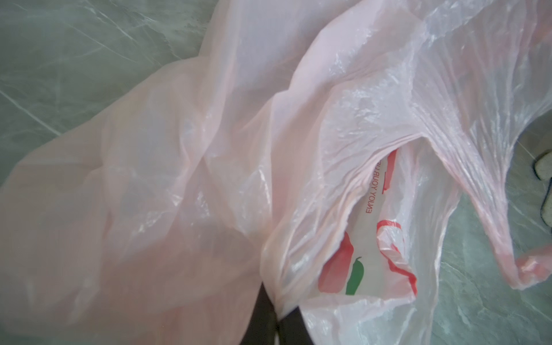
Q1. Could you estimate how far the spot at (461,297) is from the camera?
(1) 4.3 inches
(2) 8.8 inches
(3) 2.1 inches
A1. (2) 8.8 inches

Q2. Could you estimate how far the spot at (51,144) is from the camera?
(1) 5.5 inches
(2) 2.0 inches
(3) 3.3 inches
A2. (1) 5.5 inches

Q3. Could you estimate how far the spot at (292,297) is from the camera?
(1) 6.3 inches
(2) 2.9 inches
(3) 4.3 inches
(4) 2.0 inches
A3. (2) 2.9 inches

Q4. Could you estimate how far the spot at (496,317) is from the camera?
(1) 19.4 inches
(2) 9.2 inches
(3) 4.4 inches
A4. (2) 9.2 inches

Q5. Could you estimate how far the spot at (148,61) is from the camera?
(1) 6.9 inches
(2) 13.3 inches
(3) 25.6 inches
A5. (1) 6.9 inches

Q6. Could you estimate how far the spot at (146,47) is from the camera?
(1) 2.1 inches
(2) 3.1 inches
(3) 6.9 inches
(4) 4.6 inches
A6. (3) 6.9 inches

